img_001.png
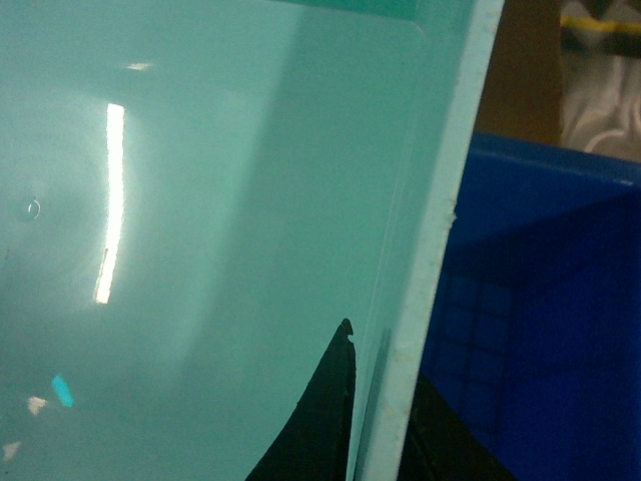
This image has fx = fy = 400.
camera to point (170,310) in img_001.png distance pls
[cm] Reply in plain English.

About 14.9 cm.

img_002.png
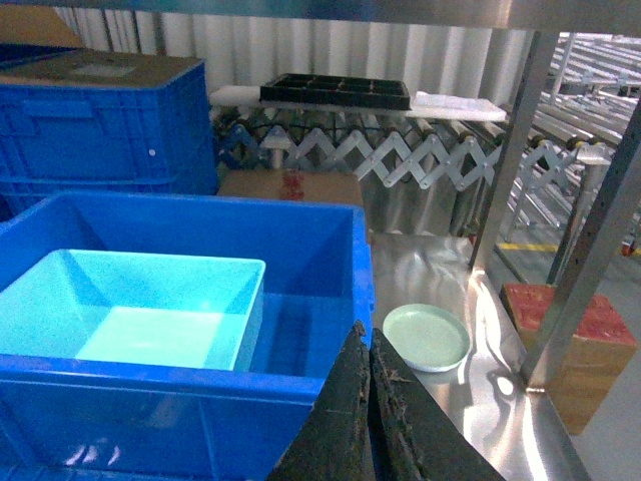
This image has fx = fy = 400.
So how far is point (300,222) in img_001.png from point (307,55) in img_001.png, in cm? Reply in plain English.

Best guess: 6.2 cm.

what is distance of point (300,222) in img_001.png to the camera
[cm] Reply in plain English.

Point (300,222) in img_001.png sits about 14.4 cm away.

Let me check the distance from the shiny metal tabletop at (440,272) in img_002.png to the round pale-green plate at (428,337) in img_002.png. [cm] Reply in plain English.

Just about 26.7 cm.

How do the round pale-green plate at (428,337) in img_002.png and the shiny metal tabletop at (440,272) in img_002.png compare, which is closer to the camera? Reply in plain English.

Going with the round pale-green plate.

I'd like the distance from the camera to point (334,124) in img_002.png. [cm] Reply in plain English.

Somewhere near 118.0 cm.

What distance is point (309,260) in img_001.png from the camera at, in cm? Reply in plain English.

It's roughly 14.2 cm from the lens.

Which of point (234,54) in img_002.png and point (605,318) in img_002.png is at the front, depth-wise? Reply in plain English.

Point (605,318) in img_002.png.

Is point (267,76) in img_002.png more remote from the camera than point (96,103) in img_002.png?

yep

